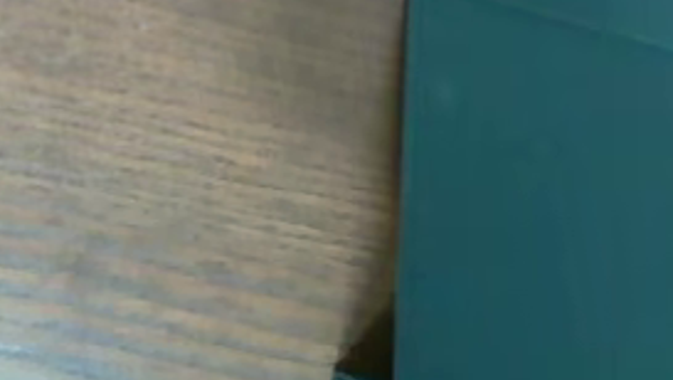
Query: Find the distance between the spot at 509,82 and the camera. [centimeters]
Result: 31.8 cm.
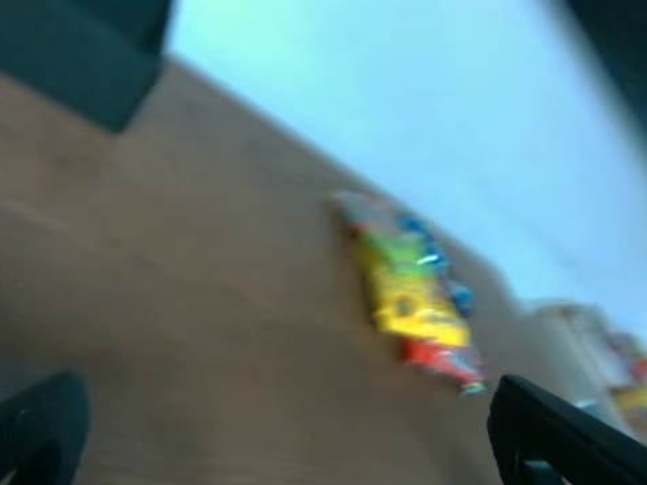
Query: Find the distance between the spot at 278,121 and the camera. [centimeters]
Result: 68.6 cm.
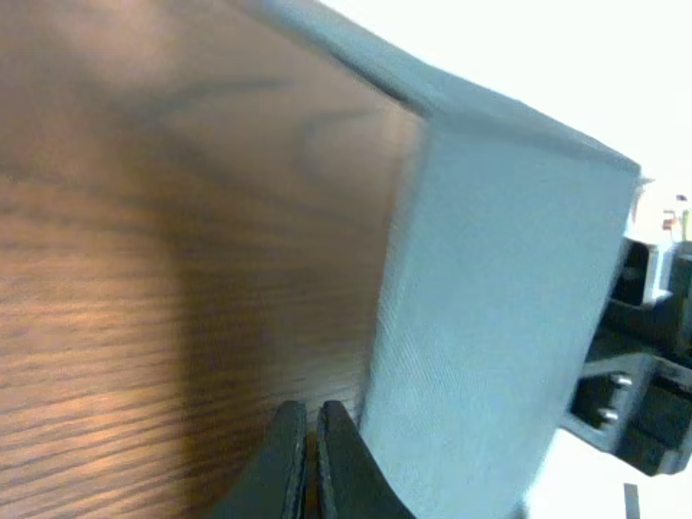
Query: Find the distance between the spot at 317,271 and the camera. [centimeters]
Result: 28.3 cm.
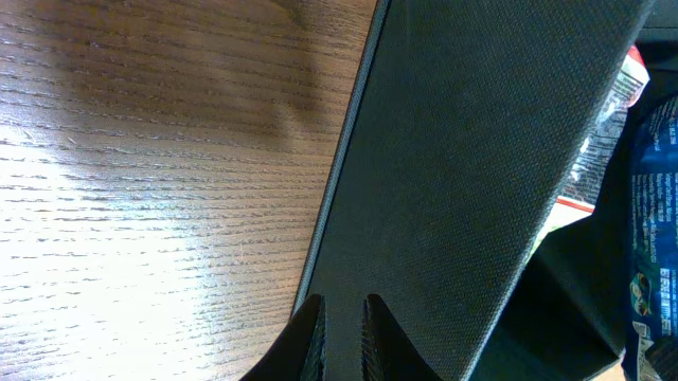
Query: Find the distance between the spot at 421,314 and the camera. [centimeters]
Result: 9.6 cm.
